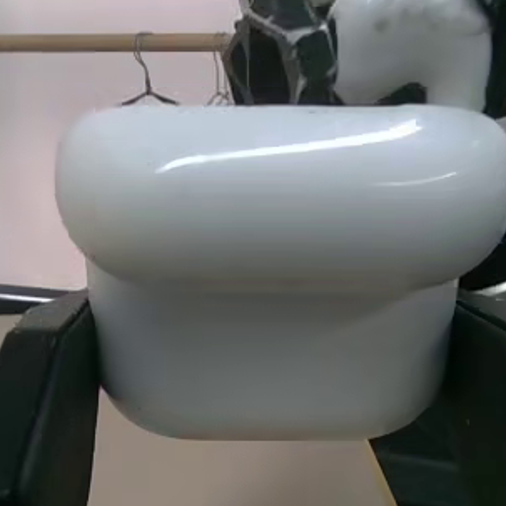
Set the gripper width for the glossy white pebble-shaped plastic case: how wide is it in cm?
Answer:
About 4.6 cm
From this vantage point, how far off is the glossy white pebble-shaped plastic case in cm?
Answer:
About 7.4 cm
